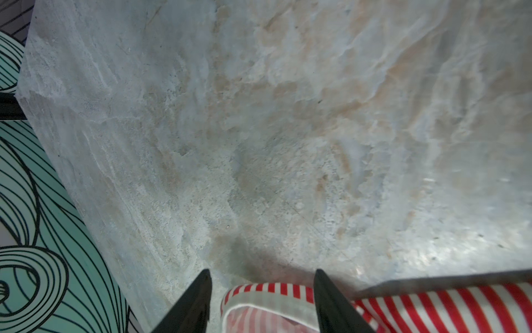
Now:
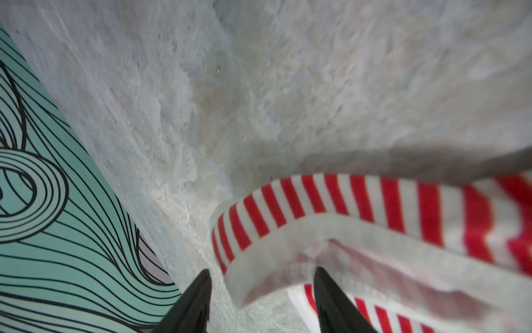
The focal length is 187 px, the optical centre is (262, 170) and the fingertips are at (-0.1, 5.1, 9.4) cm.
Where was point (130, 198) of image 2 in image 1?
[133, 287]
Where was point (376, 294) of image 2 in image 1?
out of view
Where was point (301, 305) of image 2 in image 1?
out of view
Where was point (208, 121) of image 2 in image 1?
[218, 249]
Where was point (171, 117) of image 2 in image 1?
[191, 240]
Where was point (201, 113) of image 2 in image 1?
[214, 243]
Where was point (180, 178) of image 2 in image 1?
[190, 278]
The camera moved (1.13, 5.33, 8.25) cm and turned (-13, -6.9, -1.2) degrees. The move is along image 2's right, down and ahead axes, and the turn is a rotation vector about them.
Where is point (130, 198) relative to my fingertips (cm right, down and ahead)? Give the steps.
Same point in image 1: (133, 287)
Lens distortion: small
Without the rotation = (133, 287) rotated by (13, 6.9, 1.2) degrees = (173, 227)
Parallax in x = 173 - 130 = 43 px
Pixels from centre = 173 - 262 = -89 px
Depth = (focal length * move right - pixels from centre * move ahead) / parallax = (187 * 1.13 - (-89) * 8.25) / 43 = (211.31 - (-734.25)) / 43 = 945.56 / 43 = 22.0 cm
Right of the camera ≈ -15.6 cm
Down from the camera ≈ 3.1 cm
Offset = (right, down, depth) - fingertips = (-15.6, 3.1, 22.0) - (-0.1, 5.1, 9.4) = (-15.5, -2.0, 12.6) cm
Between the fingers? no
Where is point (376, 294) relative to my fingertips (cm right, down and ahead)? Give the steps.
Same point in image 1: out of view, so can't triangulate
Depth ≈ 8.1 cm
Right of the camera ≈ 4.9 cm
Down from the camera ≈ 5.0 cm
Offset = (right, down, depth) - fingertips = (4.9, 5.0, 8.1) - (-0.1, 5.1, 9.4) = (5.0, -0.1, -1.3) cm
Between the fingers? maybe
